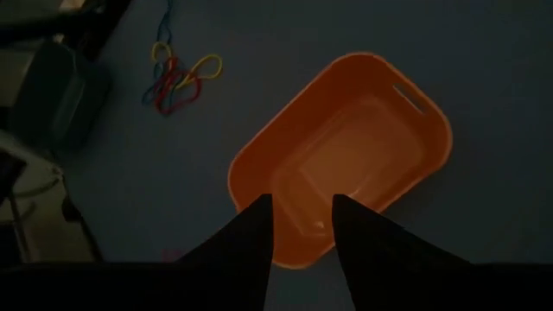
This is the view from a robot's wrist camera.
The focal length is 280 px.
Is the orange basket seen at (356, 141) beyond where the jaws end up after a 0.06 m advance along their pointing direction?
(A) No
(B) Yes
B
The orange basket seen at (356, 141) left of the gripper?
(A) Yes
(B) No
B
